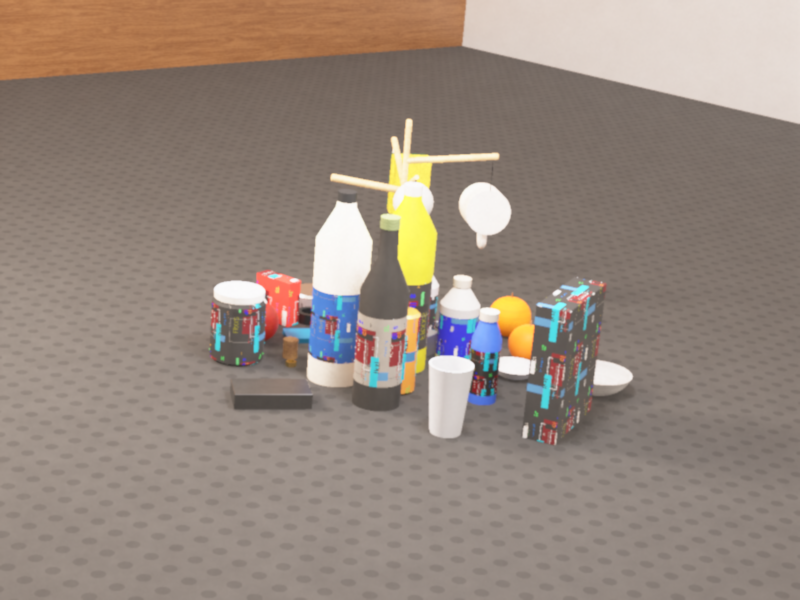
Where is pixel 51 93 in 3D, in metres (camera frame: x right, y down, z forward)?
(-1.013, -0.600, 4.472)

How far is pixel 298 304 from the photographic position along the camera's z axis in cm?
271.6

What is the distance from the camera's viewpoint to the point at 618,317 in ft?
9.56

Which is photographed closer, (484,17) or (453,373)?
(453,373)

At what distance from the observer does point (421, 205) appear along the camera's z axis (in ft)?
8.13

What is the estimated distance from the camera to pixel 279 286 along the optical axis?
270.1 centimetres

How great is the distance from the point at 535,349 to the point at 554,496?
0.24 m

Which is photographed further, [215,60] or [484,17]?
[484,17]

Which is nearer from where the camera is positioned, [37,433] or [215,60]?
[37,433]

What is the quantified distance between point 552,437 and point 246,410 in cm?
46.4

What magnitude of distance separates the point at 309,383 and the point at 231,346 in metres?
0.14

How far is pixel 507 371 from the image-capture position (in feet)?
8.45

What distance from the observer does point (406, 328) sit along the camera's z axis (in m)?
2.37

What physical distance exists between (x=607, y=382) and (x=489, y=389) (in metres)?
0.24

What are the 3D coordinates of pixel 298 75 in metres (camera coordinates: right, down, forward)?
(-0.335, -0.740, 5.074)

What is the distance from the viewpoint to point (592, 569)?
1.94 m

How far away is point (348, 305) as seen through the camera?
7.929 ft

